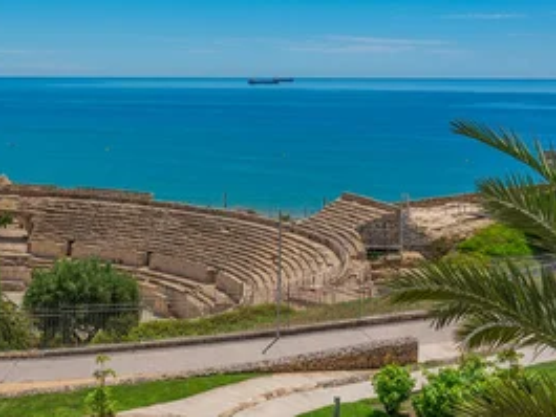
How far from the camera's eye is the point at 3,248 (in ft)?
134

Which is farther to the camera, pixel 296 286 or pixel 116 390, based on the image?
pixel 296 286

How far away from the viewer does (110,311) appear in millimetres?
25664

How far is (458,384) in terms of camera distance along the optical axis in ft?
45.5

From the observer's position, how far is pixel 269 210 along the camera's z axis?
6911cm

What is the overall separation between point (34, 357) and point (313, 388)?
7304 mm

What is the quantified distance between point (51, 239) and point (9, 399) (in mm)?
24317

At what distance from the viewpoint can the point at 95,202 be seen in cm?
4327

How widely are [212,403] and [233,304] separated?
14842mm

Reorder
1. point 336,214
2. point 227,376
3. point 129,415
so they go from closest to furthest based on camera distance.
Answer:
point 129,415
point 227,376
point 336,214

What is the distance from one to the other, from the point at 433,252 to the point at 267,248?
615cm

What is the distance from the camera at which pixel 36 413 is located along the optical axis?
16205mm

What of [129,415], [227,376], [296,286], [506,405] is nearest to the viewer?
[506,405]

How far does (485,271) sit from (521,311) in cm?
48

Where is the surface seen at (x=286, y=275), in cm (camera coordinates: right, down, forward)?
(27, 238, 3384)

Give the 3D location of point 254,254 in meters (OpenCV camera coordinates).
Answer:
(-0.91, 1.77, 36.53)

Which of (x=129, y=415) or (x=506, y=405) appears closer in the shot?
(x=506, y=405)

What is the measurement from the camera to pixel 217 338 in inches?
878

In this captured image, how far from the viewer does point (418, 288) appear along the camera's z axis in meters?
7.76

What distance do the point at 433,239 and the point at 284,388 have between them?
19.1m

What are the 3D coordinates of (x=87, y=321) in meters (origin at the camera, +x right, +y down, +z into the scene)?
(-5.16, 3.08, 25.28)

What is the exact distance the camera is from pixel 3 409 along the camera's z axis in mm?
16802

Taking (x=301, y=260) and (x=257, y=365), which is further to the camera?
(x=301, y=260)
